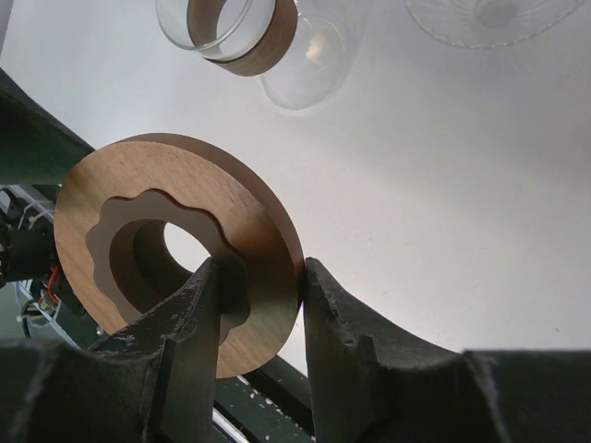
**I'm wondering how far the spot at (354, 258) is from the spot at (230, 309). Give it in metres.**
about 0.195 meters

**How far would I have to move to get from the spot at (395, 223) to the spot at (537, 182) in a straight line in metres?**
about 0.095 meters

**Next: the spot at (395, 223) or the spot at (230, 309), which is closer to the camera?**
the spot at (230, 309)

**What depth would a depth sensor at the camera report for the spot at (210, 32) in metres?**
about 0.247 meters

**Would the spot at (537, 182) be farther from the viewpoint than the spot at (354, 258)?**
nope

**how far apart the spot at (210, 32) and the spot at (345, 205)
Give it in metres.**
about 0.162 meters

